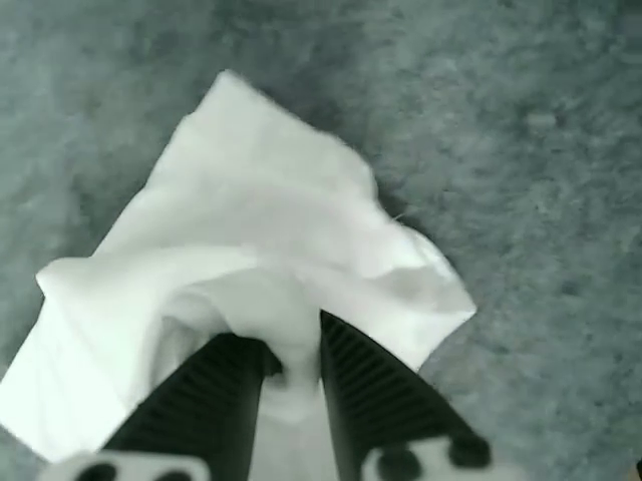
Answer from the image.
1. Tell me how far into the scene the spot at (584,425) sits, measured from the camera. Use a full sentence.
Seen from the camera, the spot at (584,425) lies at a depth of 0.194 meters.
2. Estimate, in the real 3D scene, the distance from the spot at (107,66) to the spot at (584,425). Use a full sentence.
From the spot at (107,66) to the spot at (584,425) it is 0.238 meters.
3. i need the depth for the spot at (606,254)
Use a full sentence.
The spot at (606,254) appears at a camera distance of 0.175 meters.
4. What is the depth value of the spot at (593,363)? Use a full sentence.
The camera's distance to the spot at (593,363) comes out to 0.186 meters.
